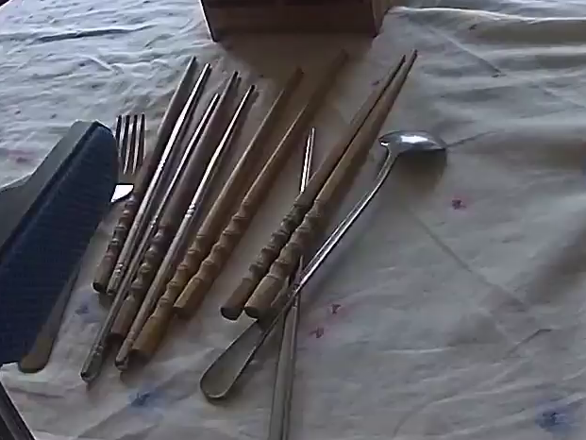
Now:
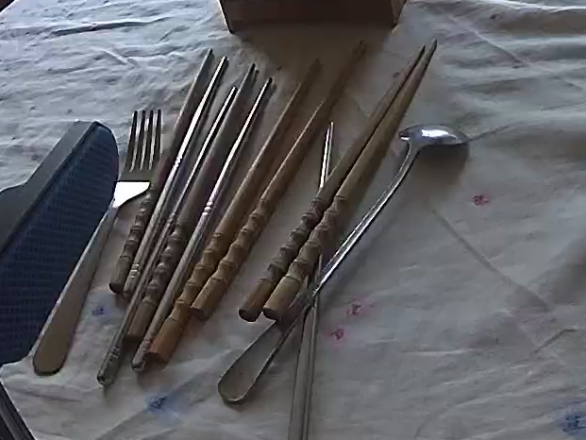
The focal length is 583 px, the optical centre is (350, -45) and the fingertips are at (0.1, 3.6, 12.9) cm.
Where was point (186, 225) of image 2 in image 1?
[169, 226]
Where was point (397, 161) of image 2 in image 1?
[377, 166]
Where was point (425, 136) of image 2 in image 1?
[404, 142]
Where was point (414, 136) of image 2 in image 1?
[394, 142]
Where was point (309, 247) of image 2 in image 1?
[290, 249]
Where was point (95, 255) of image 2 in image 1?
[83, 255]
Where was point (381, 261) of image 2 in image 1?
[361, 262]
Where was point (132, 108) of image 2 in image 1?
[116, 113]
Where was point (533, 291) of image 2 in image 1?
[510, 292]
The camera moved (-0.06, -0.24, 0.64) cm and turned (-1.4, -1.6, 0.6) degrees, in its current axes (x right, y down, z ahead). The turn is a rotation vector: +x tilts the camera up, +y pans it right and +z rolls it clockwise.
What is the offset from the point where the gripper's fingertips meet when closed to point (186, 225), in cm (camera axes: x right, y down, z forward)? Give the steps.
Same point in image 1: (169, 226)
Lens distortion: too large to triangulate
Estimated depth: about 23.4 cm
Right of the camera: about -7.4 cm
Down from the camera: about 12.1 cm
From the fingertips = (right, down, depth) - fingertips = (-7.4, 12.1, 23.4) - (0.1, 3.6, 12.9) = (-7.5, 8.5, 10.5) cm
Between the fingers? no
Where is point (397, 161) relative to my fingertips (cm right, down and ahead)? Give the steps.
Same point in image 1: (377, 166)
Lens distortion: too large to triangulate
Estimated depth: about 26.5 cm
Right of the camera: about 2.3 cm
Down from the camera: about 9.8 cm
From the fingertips = (right, down, depth) - fingertips = (2.3, 9.8, 26.5) - (0.1, 3.6, 12.9) = (2.2, 6.2, 13.6) cm
Between the fingers? no
